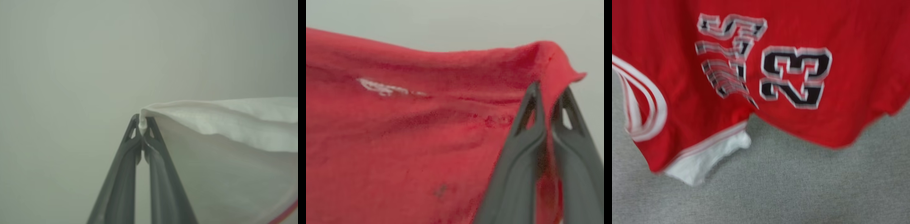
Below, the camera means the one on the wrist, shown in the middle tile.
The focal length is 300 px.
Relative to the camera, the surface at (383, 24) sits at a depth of 67.5 centimeters.
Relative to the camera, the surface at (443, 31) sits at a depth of 61.3 centimeters.
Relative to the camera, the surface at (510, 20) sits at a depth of 53.5 centimeters.
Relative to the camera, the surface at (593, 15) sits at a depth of 45.6 centimeters.
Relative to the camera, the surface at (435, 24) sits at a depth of 61.6 centimeters.
